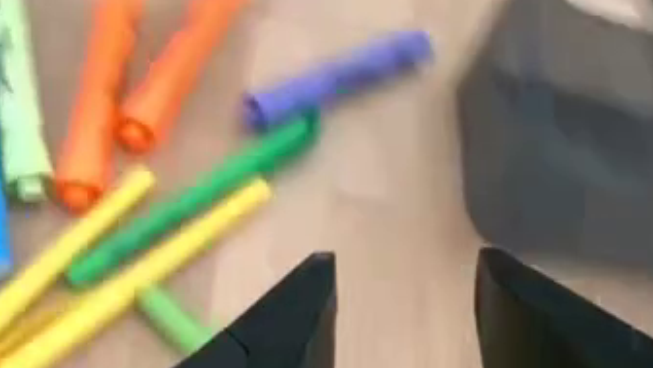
Looking through the camera, the spot at pixel (648, 277) is about 319 mm away.
Straight-line distance, the spot at pixel (119, 39) to the spot at pixel (107, 61): 14 mm.
In this image, the depth of the spot at pixel (374, 349) is roughly 260 mm.
Checking the spot at pixel (107, 61) against the spot at pixel (481, 53), the one with less depth is the spot at pixel (107, 61).
In this image, the depth of the spot at pixel (119, 39) is roughly 277 mm.
The depth of the spot at pixel (498, 36) exceeds that of the spot at pixel (545, 351) by 227 mm.
As the crow flies, the spot at pixel (498, 36) to the spot at pixel (648, 277) is 144 mm.
